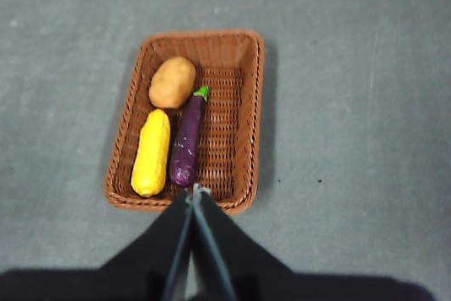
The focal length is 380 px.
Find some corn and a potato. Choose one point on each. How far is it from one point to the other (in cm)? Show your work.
Corn: pixel (148, 178), depth ≈ 47.8 cm
Potato: pixel (172, 81), depth ≈ 53.9 cm
Difference in the image plane ≈ 13.2 cm
Depth difference = 53.9 − 47.8 = 6.1 cm
Straight-line distance = √(difference in the image plane² + depth difference²) = √(13.2² + 6.1²) = 14.5 cm
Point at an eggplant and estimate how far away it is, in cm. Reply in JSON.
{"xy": [184, 158], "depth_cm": 48.4}
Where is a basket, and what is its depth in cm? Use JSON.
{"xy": [227, 57], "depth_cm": 59.6}
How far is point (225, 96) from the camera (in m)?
0.578
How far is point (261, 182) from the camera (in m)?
0.513
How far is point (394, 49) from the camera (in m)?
0.585
